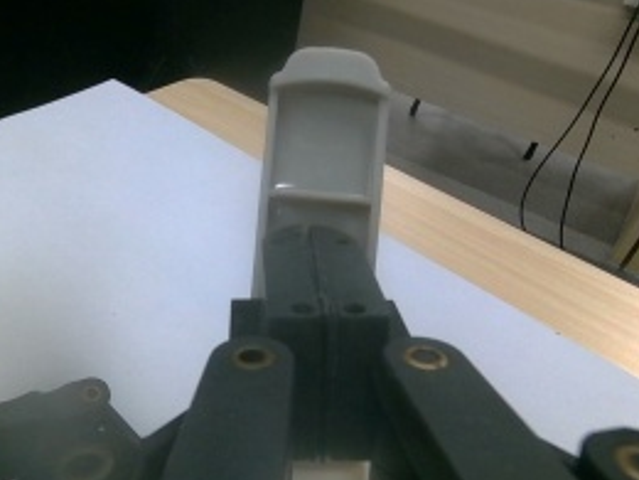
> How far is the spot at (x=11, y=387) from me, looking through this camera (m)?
Somewhere near 0.225 m.
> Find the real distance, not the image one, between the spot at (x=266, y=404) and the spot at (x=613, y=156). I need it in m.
The distance is about 1.429 m.
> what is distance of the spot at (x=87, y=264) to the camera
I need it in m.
Somewhere near 0.286 m.
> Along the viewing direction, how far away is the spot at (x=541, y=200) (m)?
It's 1.633 m away.
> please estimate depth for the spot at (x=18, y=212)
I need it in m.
Somewhere near 0.311 m.
